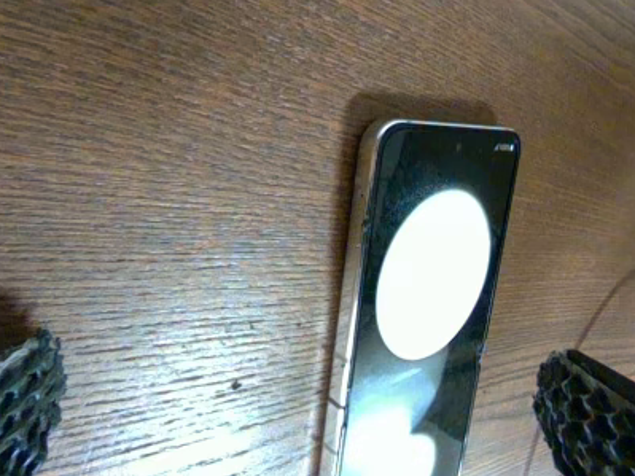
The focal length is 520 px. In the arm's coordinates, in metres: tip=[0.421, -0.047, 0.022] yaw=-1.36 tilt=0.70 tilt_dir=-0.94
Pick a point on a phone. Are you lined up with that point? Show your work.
Phone: pixel (435, 167)
Going straight down, the gripper lands at: (212, 308)
Error right in the picture ~ 0.069 m
Error up in the picture ~ 0.029 m
Picture right, in the arm's axes = (cos(yaw), sin(yaw)) = (cos(-1.36), sin(-1.36)) = (0.209, -0.978)
Picture up, in the arm's axes = (-sin(yaw), cos(yaw)) = (0.978, 0.209)
Move = error right * picture right + error up * picture up = 0.069 * (0.209, -0.978) + 0.029 * (0.978, 0.209) = (0.043, -0.061) m
Goal = tip + move = (0.421, -0.047) + (0.043, -0.061) = (0.464, -0.108) m
Distance to move = sqrt(0.043**2 + (-0.061)**2) = 0.075 m
Lined up (within 0.02 m)? 0.075 >= 0.02, so no
